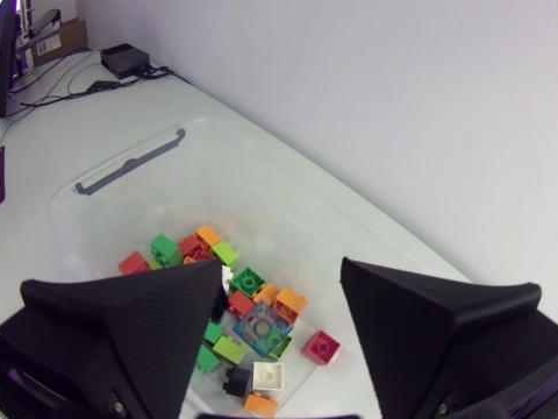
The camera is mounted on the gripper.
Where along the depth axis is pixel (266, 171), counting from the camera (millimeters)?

235 mm.

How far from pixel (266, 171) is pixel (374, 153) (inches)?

10.6 in.

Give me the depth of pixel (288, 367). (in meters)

0.272 m.

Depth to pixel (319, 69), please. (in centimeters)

40.9 cm.

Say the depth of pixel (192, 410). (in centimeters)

22.0 cm.

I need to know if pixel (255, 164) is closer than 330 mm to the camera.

Yep.

